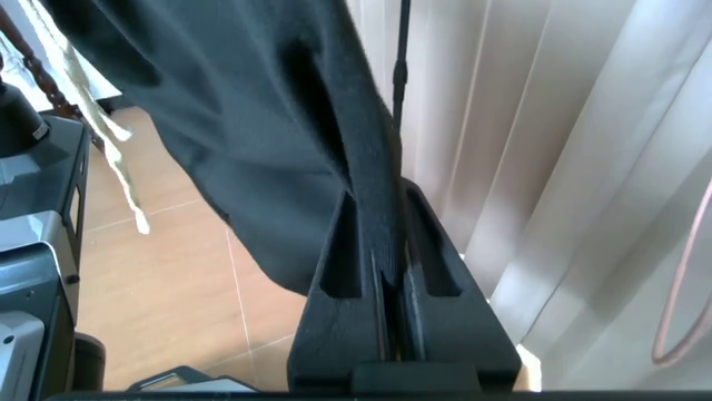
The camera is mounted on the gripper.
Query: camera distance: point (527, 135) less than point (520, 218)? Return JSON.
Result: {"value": true}
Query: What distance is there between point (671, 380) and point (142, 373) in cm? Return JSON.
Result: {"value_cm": 141.5}
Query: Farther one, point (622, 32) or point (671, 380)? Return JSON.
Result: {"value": "point (671, 380)"}
